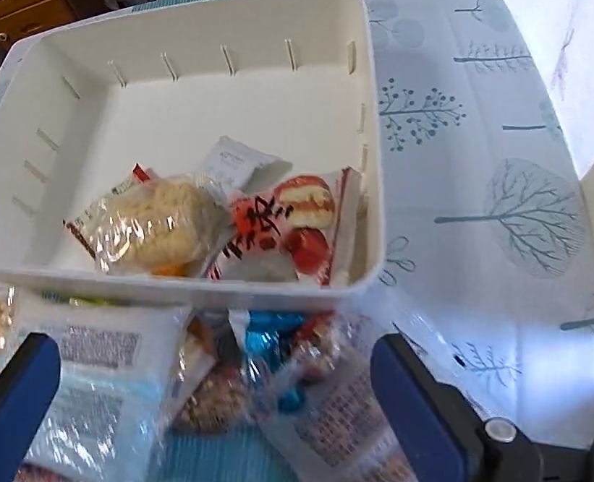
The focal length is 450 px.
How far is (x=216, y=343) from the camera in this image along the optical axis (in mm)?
276

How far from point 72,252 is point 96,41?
0.205 metres

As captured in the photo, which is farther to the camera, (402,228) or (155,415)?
(402,228)

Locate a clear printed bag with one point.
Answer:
(350, 433)

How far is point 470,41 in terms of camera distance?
1.274ft

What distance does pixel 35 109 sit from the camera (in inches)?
14.13

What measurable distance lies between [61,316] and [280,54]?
11.50 inches

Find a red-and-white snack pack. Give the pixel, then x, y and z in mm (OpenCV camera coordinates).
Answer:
(286, 225), at (-6, -9, 265)

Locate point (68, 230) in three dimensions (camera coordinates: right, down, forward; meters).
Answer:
(-0.202, -0.007, 0.356)

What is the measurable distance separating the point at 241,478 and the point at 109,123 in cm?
34.4

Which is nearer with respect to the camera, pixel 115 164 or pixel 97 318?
pixel 97 318

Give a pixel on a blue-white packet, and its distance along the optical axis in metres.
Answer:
(98,405), 0.238 metres

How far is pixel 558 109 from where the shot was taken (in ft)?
1.118

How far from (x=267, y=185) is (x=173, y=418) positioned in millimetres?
189

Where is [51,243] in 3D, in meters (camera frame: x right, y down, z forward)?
(-0.218, 0.005, 0.352)

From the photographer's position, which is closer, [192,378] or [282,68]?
[192,378]

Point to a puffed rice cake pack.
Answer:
(156, 220)

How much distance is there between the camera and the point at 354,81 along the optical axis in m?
0.379

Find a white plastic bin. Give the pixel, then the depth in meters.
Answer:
(40,109), 0.366 meters

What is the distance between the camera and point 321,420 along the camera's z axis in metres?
0.235

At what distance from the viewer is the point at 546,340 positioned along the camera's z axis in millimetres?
277

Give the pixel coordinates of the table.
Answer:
(503, 152)

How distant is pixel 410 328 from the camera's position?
0.954ft
